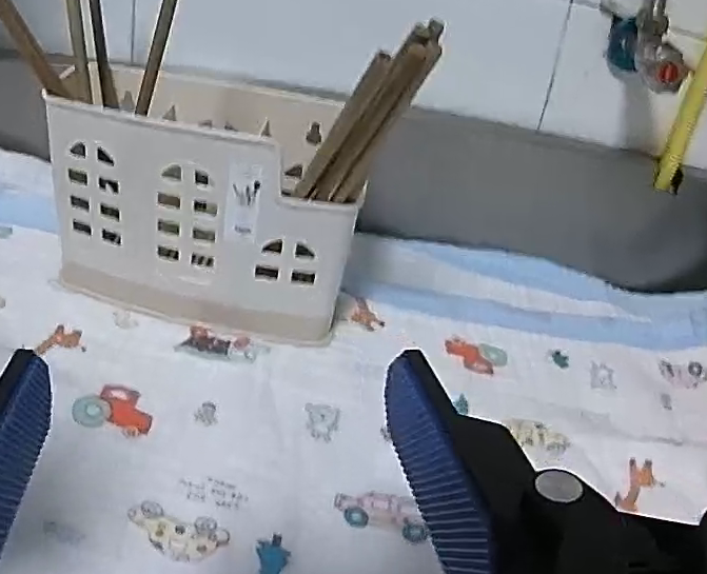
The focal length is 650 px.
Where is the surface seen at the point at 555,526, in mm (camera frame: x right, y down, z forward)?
(27, 31, 78)

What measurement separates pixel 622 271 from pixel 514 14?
9.65 inches

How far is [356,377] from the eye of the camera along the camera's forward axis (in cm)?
40.8

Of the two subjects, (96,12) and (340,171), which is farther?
(96,12)

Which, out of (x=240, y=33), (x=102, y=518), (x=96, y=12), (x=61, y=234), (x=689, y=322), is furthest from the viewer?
(x=689, y=322)

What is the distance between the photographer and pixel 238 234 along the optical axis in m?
0.370

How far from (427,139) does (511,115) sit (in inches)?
2.98

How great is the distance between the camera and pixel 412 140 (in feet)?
1.572

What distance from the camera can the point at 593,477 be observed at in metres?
0.374

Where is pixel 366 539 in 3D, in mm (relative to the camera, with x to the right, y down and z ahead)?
(11, 130, 318)

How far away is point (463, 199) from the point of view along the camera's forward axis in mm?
508

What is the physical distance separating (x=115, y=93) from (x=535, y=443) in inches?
13.70

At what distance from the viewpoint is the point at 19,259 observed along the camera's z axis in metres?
0.423

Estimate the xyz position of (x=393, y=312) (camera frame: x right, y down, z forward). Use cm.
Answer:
(2.9, 1.8, 46.6)

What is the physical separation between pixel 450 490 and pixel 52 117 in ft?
1.101

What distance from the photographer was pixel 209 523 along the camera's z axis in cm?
30.4

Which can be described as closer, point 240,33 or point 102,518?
point 102,518

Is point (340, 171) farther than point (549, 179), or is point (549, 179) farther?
point (549, 179)

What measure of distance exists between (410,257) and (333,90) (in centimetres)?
14.3

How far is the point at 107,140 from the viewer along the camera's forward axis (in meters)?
0.341

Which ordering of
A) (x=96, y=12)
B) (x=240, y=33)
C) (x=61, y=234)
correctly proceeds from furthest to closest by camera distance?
1. (x=240, y=33)
2. (x=61, y=234)
3. (x=96, y=12)

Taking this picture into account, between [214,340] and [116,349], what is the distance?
0.063m

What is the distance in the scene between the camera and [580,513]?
0.261 ft
